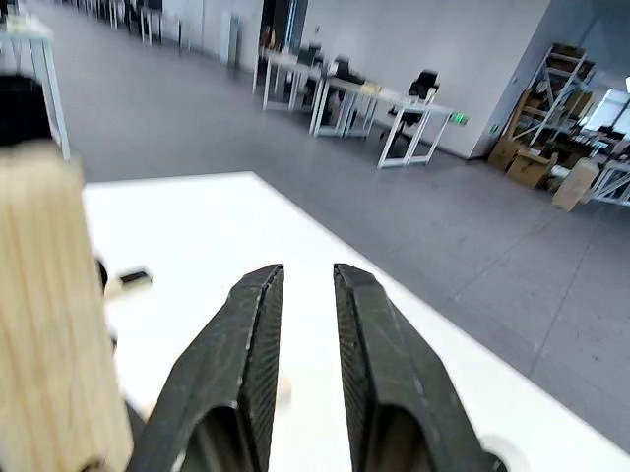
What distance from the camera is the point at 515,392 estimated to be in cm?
34.8

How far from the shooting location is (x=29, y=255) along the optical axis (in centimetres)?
7.5

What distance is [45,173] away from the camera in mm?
74

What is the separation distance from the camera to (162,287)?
1.228 ft

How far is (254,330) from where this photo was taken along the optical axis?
64mm

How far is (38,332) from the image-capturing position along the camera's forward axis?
8.1 cm

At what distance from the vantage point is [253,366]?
0.194 feet

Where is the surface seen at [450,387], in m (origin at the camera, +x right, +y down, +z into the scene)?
(0.027, 0.026, 0.058)

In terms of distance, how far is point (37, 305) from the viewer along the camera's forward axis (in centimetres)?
7.9

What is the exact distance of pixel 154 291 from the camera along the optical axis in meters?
0.367

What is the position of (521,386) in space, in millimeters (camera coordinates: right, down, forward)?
(250, 157, 356)
